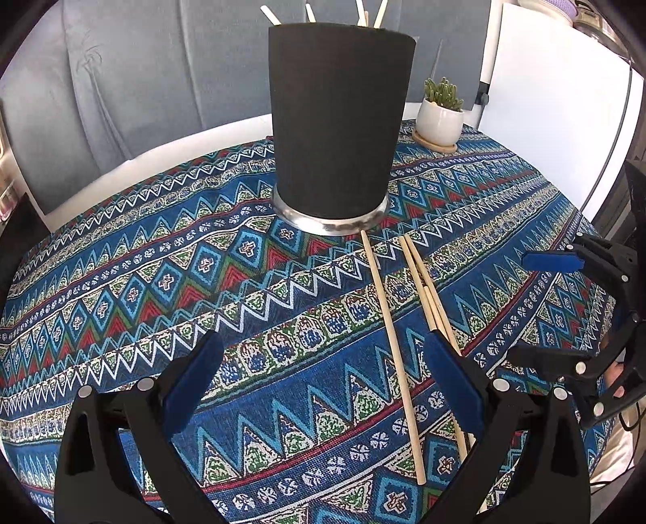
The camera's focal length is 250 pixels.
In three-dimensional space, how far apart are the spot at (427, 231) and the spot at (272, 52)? approximately 8 inches
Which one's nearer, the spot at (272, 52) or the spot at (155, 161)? the spot at (272, 52)
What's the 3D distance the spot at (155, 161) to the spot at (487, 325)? approximately 20 inches
